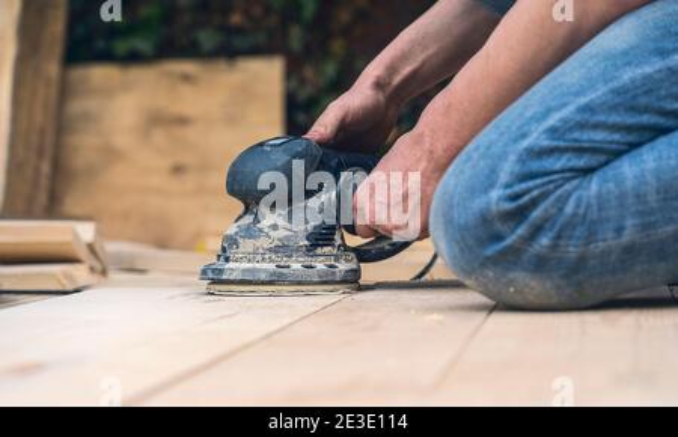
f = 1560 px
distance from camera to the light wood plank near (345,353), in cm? I'd estimate 118.8 cm.
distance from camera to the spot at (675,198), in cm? I'd estimate 133.0 cm.
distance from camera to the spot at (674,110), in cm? I'd estimate 133.4 cm.
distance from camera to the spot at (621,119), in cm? I'd estimate 132.8 cm.
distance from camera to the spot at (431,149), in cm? I'd estimate 147.2 cm.
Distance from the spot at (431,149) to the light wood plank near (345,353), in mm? About 339 mm apart.
